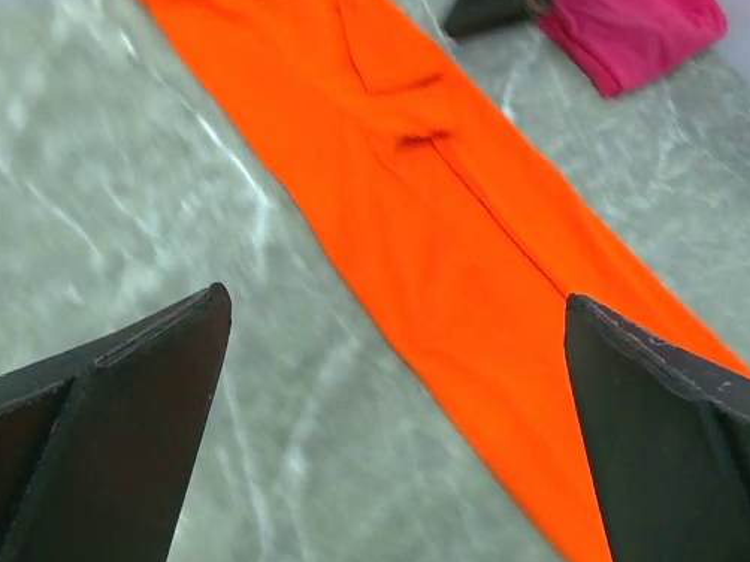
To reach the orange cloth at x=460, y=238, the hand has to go right.
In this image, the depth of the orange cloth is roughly 19.0 inches.
